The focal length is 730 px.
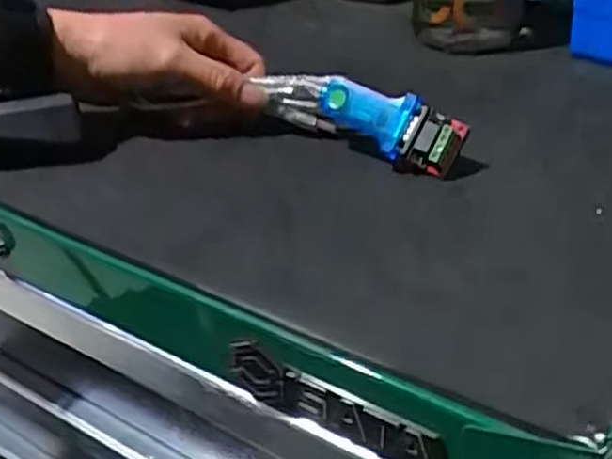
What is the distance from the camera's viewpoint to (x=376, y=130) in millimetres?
413

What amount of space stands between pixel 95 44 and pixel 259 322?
24.2 centimetres

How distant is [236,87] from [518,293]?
243 mm

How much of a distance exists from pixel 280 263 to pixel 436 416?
0.384 ft

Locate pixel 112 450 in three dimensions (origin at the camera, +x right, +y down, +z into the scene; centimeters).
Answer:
(-12.1, 13.8, 46.3)

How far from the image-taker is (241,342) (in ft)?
1.02

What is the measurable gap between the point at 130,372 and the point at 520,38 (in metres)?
0.40

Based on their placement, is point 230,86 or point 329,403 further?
point 230,86

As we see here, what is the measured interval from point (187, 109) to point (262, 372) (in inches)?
8.04

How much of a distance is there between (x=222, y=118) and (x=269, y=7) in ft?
1.03

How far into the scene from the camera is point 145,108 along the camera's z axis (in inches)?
18.33

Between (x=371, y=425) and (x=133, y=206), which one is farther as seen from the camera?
(x=133, y=206)

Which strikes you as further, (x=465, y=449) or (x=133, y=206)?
(x=133, y=206)

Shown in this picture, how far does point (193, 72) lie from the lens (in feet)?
1.49

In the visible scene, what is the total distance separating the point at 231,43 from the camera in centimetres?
49.7

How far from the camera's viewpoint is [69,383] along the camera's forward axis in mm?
505

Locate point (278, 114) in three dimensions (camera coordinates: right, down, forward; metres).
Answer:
(-0.017, -0.074, 0.469)

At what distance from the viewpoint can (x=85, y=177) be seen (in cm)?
41.7

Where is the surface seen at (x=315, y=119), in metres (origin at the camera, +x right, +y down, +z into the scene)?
(0.006, -0.068, 0.456)

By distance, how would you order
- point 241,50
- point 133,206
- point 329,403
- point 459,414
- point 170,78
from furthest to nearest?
point 241,50 → point 170,78 → point 133,206 → point 329,403 → point 459,414

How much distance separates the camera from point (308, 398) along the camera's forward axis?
0.968 feet

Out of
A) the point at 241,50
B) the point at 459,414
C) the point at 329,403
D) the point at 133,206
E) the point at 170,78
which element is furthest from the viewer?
the point at 241,50

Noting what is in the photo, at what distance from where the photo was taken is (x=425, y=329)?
31.9 centimetres
